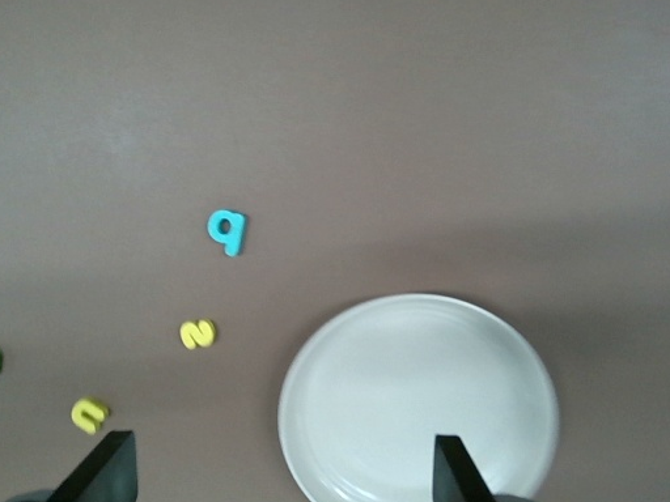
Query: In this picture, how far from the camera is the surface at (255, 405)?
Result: about 0.396 m
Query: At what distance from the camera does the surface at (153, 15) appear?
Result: about 0.355 m
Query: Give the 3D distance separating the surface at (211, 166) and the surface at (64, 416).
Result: about 0.240 m
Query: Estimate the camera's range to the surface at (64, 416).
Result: about 0.405 m
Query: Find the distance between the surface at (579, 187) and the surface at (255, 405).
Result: about 0.291 m
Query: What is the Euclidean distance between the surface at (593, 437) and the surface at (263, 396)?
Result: about 0.257 m
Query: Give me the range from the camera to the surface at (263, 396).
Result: about 0.395 m
